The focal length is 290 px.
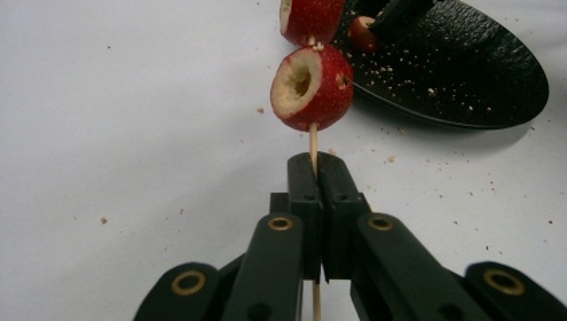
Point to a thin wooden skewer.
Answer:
(313,142)

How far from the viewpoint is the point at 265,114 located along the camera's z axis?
0.191 meters

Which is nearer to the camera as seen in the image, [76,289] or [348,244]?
[348,244]

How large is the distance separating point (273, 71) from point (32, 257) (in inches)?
6.89

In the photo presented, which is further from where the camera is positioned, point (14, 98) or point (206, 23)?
point (206, 23)

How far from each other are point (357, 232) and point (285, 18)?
72 mm

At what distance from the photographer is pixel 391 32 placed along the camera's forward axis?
219mm

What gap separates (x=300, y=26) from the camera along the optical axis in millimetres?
92

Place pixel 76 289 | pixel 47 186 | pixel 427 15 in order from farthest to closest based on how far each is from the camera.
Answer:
1. pixel 427 15
2. pixel 47 186
3. pixel 76 289

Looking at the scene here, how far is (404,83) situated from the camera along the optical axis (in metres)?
0.218

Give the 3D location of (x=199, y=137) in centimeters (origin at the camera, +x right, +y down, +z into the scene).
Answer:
(-5.0, -1.4, 17.2)

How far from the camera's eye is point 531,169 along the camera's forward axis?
0.197 meters

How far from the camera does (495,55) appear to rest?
0.256 metres

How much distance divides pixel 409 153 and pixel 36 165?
0.696 feet

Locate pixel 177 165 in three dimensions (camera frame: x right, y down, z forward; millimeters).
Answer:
(-58, 2, 158)

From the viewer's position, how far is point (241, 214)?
147 mm

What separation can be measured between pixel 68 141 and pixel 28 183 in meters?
0.029

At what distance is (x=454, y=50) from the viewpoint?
261mm
